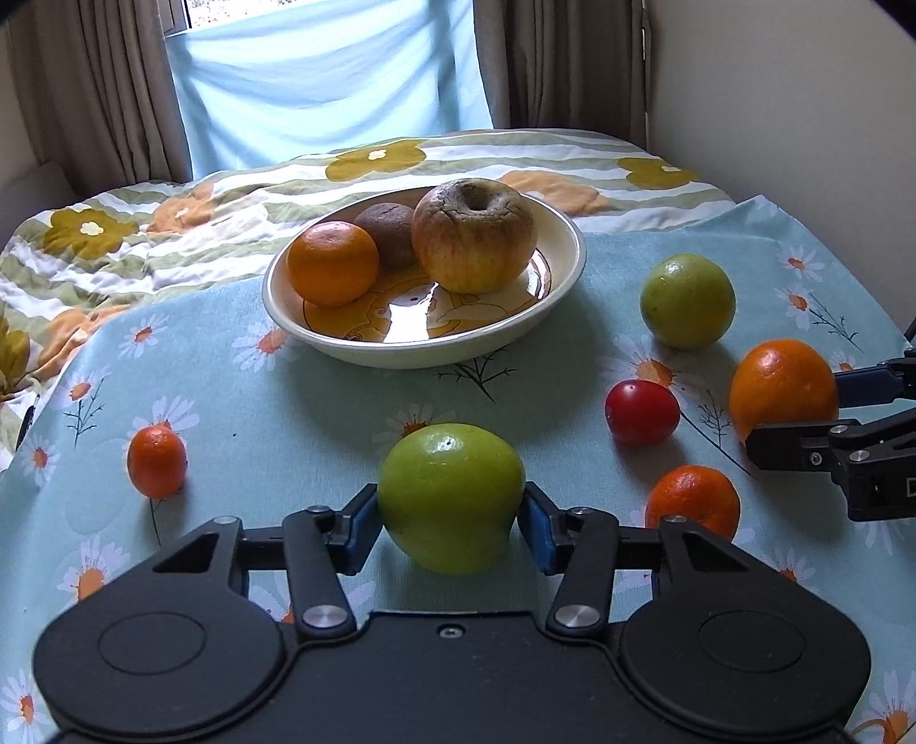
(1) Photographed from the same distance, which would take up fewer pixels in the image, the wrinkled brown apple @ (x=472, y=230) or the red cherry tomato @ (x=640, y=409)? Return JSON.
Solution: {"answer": "the red cherry tomato"}
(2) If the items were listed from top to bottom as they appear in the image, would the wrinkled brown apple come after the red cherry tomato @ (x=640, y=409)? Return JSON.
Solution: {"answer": "no"}
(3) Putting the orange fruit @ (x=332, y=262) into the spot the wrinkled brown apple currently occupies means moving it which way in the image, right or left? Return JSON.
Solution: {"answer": "right"}
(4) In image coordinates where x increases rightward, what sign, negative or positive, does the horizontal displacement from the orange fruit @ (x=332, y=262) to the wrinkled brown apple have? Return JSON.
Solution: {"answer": "positive"}
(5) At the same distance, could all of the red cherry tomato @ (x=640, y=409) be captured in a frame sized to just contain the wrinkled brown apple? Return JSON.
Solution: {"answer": "yes"}
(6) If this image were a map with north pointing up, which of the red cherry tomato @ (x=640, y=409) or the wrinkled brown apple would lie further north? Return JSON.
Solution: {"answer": "the wrinkled brown apple"}
